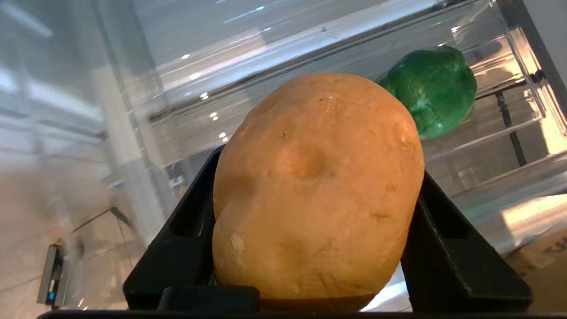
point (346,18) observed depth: 0.291 m
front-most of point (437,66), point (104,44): point (437,66)
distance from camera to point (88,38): 0.246 m
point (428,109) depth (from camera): 0.218 m
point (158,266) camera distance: 0.070 m
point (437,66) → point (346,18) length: 0.115 m
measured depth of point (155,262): 0.071 m
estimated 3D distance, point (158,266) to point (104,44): 0.258 m
